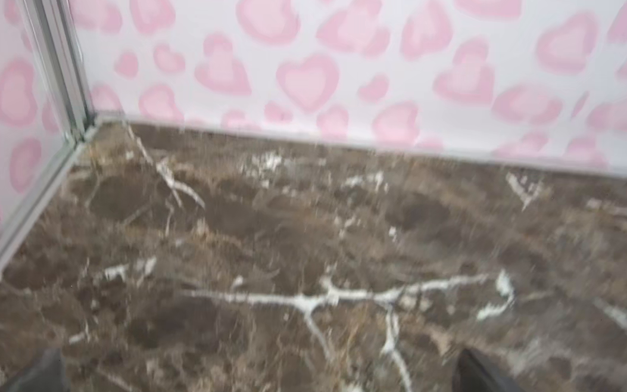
1. Give the depth of the spot at [368, 162] relative to the camera. A rough figure will do. Tell me briefly.
Its depth is about 469 mm.
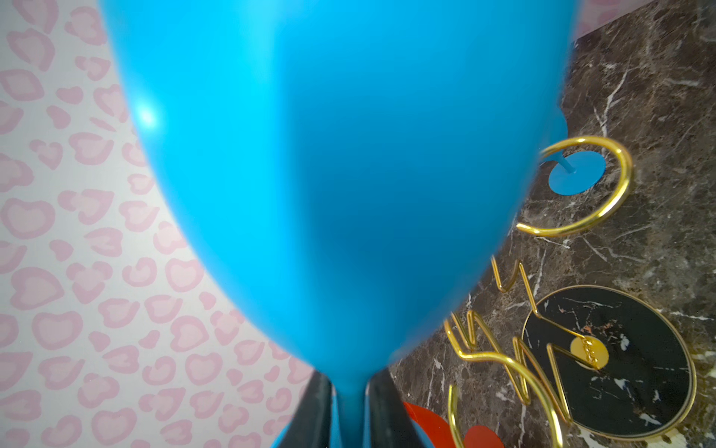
2. Give the depth of the spot at [567, 193] relative to the camera. A rough figure will do. Tell me briefly.
Its depth is about 410 mm.
